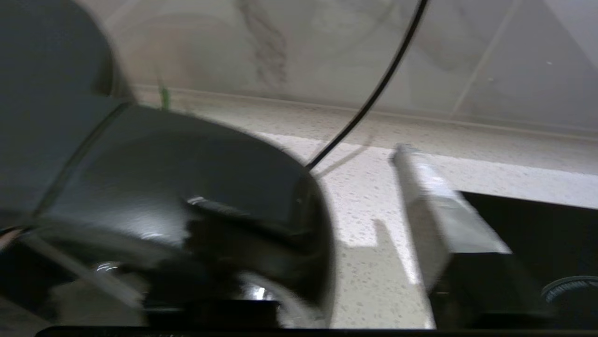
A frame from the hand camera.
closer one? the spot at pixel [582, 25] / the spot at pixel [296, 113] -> The spot at pixel [582, 25] is nearer the lens.
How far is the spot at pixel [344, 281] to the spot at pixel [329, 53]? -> Around 219 mm, point to point.
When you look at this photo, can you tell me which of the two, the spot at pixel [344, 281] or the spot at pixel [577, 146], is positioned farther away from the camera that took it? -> I'd go with the spot at pixel [577, 146].
